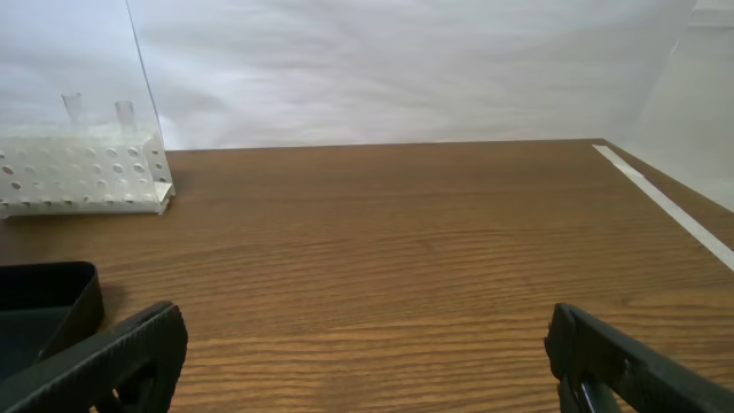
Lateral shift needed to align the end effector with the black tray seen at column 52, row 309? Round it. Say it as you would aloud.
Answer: Left twenty-seven centimetres.
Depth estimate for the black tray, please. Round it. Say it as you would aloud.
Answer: Thirty-one centimetres.
